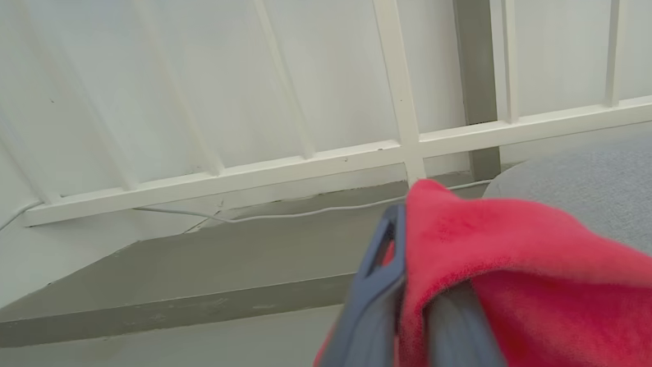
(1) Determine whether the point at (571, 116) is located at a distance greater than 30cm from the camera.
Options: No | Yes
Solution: Yes
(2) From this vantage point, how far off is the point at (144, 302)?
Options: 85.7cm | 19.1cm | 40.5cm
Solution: 85.7cm
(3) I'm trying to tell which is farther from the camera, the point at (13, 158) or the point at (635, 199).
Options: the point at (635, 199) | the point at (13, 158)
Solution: the point at (13, 158)
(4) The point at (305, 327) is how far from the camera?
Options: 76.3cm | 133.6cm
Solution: 76.3cm
